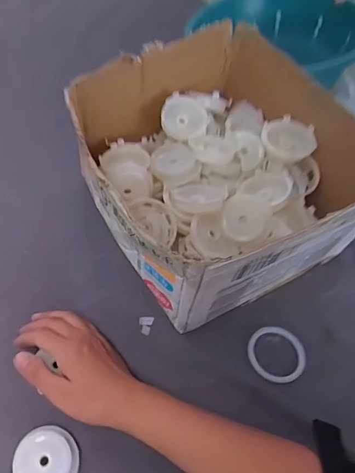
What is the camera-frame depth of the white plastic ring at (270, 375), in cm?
42.1
